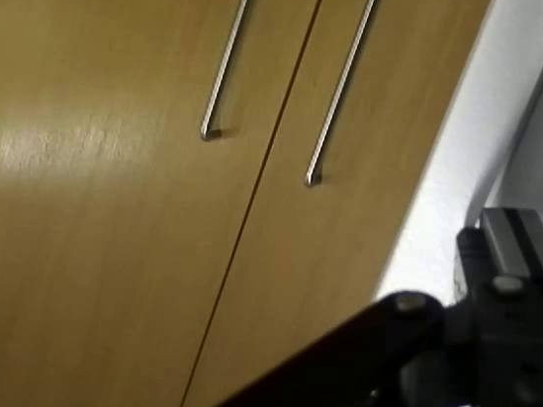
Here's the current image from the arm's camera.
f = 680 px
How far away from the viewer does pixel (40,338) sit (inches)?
about 58.7 inches
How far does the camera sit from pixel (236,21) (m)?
about 1.179 metres
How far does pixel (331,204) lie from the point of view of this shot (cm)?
about 118.7 centimetres
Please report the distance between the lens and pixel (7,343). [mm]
about 1527 millimetres
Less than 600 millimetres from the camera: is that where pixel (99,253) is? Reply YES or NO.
NO
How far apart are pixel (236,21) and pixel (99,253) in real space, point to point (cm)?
about 53.6 centimetres
